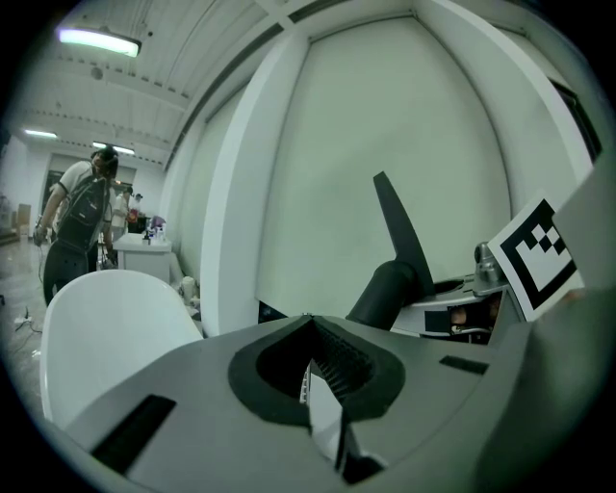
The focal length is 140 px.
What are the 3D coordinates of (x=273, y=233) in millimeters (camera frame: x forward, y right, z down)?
(608, -153, -49)

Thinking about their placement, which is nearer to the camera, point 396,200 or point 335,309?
point 396,200

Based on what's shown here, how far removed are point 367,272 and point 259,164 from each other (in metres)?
0.573

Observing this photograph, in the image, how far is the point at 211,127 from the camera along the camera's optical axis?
1.302 metres

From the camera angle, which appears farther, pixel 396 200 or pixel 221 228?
pixel 221 228

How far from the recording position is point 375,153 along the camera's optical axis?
0.400 meters

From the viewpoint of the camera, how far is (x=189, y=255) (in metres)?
1.148

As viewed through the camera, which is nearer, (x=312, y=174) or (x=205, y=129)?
(x=312, y=174)

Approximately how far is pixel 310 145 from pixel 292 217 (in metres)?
0.308

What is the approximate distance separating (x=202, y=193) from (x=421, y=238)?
1.529 metres

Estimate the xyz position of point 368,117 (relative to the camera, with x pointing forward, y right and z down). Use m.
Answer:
(0.407, 0.212, -0.463)

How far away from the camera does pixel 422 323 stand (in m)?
0.101

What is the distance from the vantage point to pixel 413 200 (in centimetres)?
34.7

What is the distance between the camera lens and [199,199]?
1.106 metres

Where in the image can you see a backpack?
(82,222)

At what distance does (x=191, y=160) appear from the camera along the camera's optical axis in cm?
147.8

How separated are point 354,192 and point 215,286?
58.6 centimetres

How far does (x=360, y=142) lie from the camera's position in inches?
16.73
